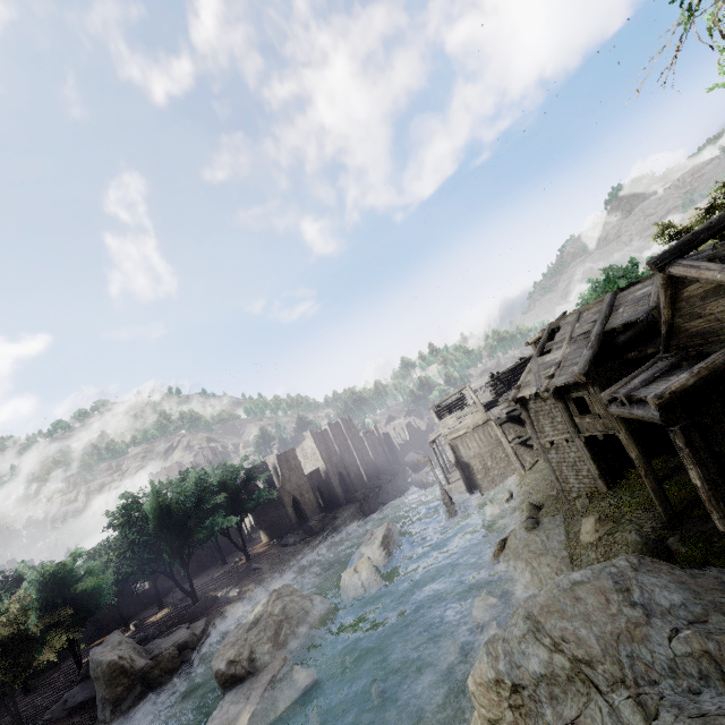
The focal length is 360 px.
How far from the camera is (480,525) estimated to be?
26.9 metres

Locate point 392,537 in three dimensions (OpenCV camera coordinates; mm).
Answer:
(2686, 15661, 32438)

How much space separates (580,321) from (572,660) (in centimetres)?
1767

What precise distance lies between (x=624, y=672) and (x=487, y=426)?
29272 millimetres

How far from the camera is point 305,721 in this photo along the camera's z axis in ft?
50.6

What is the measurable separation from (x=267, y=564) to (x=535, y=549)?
102ft

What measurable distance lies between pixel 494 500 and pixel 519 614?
72.7 ft

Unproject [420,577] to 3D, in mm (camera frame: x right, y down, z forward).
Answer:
(3870, 14240, 24047)

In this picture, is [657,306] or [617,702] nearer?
[617,702]

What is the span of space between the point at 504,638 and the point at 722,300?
32.4 feet

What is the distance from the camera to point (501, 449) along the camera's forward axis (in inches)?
1378

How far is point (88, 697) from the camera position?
22.3 meters

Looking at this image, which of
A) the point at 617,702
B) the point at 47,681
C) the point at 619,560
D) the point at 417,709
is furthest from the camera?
the point at 47,681

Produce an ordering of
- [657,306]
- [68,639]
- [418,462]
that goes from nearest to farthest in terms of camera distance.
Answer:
[657,306], [68,639], [418,462]

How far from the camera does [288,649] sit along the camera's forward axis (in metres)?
19.8

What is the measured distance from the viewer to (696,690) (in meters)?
6.16

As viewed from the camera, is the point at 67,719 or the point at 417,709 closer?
the point at 417,709

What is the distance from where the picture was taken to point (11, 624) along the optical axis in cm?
2155

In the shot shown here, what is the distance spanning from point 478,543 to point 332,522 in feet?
95.3

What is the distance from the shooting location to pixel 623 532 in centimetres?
1405

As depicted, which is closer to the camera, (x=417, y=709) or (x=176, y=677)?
(x=417, y=709)

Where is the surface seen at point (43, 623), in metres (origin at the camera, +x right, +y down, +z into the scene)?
(-19.82, 16.23, 22.53)

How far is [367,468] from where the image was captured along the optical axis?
6625 centimetres
